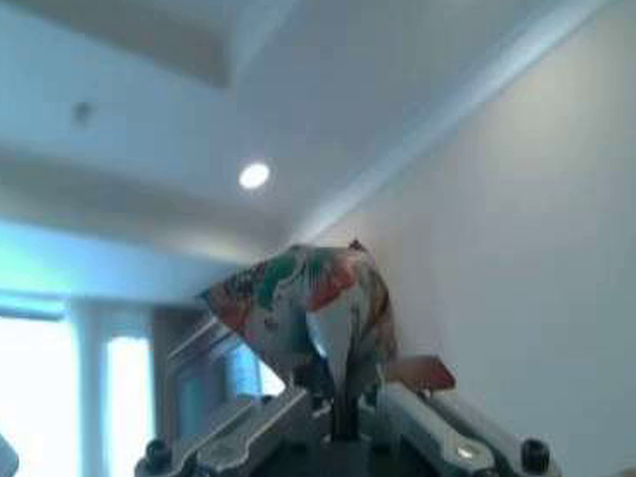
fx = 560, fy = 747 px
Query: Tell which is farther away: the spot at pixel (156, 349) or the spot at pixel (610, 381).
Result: The spot at pixel (156, 349).
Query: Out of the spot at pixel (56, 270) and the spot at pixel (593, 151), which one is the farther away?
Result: The spot at pixel (56, 270).
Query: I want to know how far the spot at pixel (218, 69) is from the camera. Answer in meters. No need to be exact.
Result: About 2.7 m.
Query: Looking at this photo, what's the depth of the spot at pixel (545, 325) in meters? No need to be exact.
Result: About 2.4 m.
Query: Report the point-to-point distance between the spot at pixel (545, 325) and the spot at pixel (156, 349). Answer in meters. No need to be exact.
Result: About 2.8 m.
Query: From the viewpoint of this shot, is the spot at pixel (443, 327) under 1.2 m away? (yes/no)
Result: No.
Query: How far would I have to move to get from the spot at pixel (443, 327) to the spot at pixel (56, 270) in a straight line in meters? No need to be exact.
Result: About 2.3 m.
